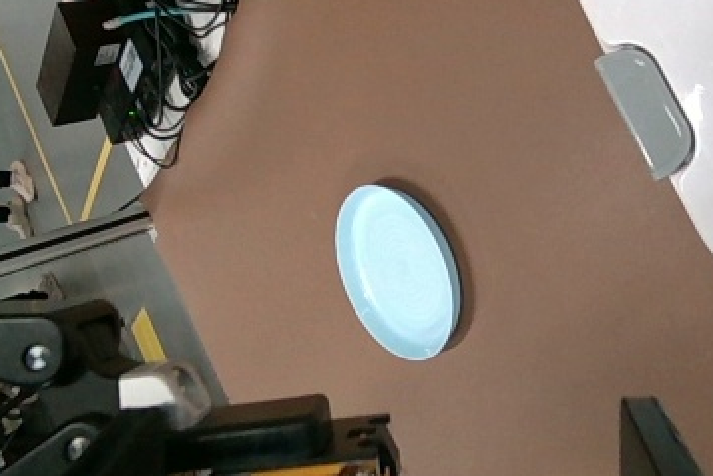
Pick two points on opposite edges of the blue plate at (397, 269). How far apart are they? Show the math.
Real size ~ 18.0 cm
Edges: (370, 186), (427, 356)
Size in pixels = sqrt((427 - 370)**2 + (356 - 186)**2) = 179 px
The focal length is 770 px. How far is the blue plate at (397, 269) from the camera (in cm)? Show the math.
Distance = focal length * real size / size in pixels = 770 * 18.0 / 179 = 77.4 cm
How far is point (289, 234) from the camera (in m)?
0.951
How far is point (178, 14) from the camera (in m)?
1.010
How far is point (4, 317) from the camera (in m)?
0.160
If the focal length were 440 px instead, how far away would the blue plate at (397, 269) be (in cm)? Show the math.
Distance = focal length * real size / size in pixels = 440 * 18.0 / 179 = 44.2 cm
